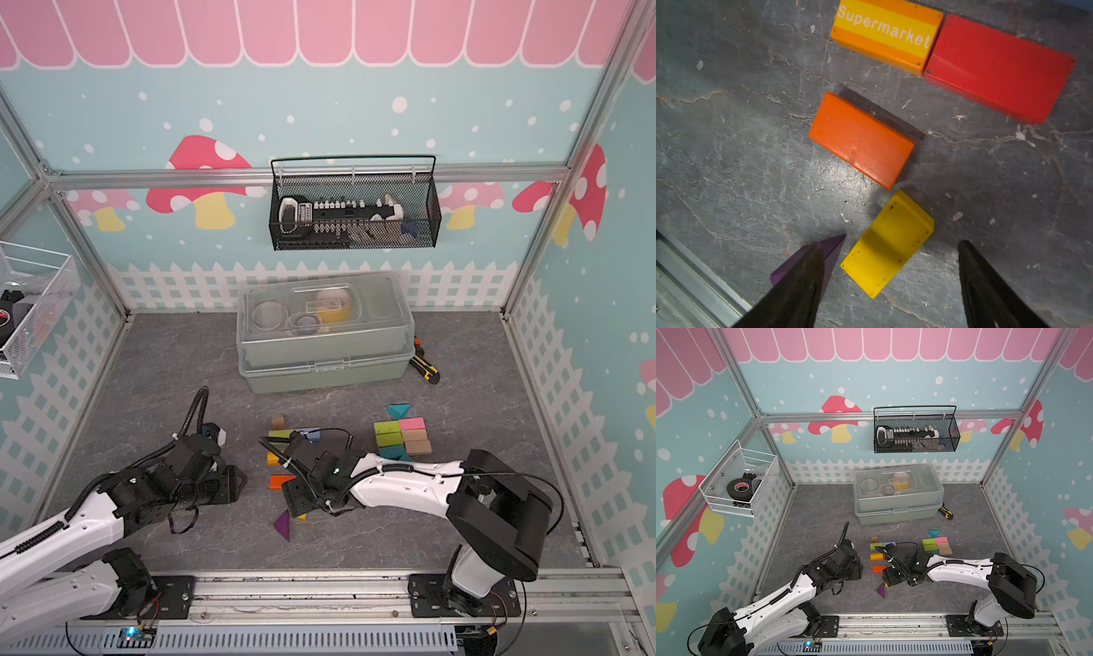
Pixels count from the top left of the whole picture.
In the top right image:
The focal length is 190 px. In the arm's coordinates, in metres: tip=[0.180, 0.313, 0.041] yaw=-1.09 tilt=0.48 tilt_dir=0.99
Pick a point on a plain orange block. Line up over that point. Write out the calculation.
Plain orange block: pixel (861, 140)
Spot straight below the gripper: (897, 243)
Offset right in the image ~ -0.021 m
Offset up in the image ~ 0.056 m
Image right, in the arm's axes = (cos(yaw), sin(yaw)) = (cos(-1.09), sin(-1.09)) = (0.462, -0.887)
Image up, in the arm's axes = (-sin(yaw), cos(yaw)) = (0.887, 0.462)
Move = offset right * image right + offset up * image up = -0.021 * (0.462, -0.887) + 0.056 * (0.887, 0.462) = (0.040, 0.044) m
New position = tip + move = (0.180, 0.313) + (0.040, 0.044) = (0.220, 0.357) m
Distance to move = sqrt(0.040**2 + 0.044**2) = 0.059 m
Lined up to begin with (within 0.02 m)? 0.059 >= 0.02, so no
